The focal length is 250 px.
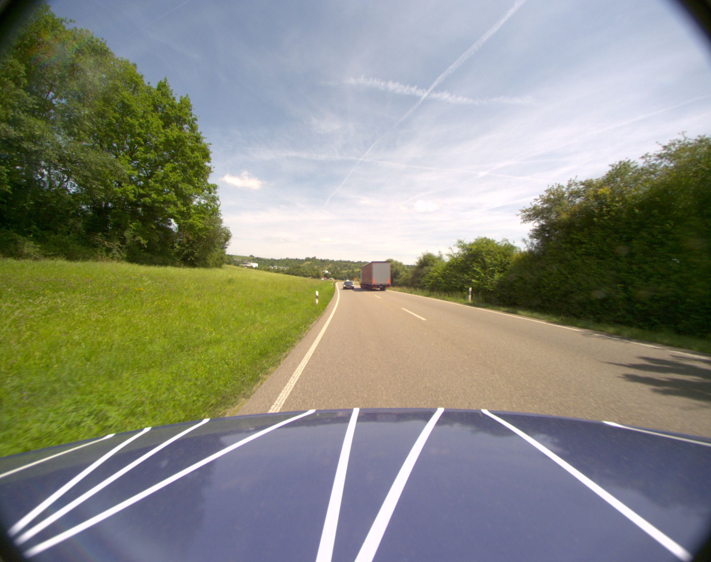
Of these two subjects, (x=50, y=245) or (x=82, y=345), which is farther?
(x=50, y=245)

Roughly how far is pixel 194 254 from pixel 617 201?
1459 inches

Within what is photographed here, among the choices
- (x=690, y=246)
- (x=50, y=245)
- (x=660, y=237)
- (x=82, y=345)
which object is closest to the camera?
(x=82, y=345)

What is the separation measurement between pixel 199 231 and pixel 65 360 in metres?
26.4

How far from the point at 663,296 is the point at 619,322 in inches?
51.0

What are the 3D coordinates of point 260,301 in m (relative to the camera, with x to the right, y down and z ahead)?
(-5.30, 0.96, 13.68)

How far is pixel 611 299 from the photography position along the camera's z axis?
859 centimetres

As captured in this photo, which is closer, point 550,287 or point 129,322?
point 129,322

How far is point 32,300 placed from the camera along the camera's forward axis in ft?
23.1

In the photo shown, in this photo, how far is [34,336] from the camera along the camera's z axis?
16.3ft

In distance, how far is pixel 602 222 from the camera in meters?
9.34

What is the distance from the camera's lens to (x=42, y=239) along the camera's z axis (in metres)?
16.0

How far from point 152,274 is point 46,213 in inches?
317

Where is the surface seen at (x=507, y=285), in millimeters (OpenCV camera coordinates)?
(8507, 101, 14076)

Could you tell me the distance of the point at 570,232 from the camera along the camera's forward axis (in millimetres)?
10916

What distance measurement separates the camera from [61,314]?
6.47m

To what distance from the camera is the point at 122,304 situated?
772 cm

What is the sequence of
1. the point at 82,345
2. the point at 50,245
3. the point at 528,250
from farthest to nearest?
1. the point at 50,245
2. the point at 528,250
3. the point at 82,345

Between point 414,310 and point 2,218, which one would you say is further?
point 2,218

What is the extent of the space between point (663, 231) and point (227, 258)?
50059 millimetres

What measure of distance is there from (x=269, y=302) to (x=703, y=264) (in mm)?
16408

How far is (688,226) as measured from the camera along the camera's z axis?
23.4 feet

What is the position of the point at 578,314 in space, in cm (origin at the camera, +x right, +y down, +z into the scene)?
(832, 116, 939)
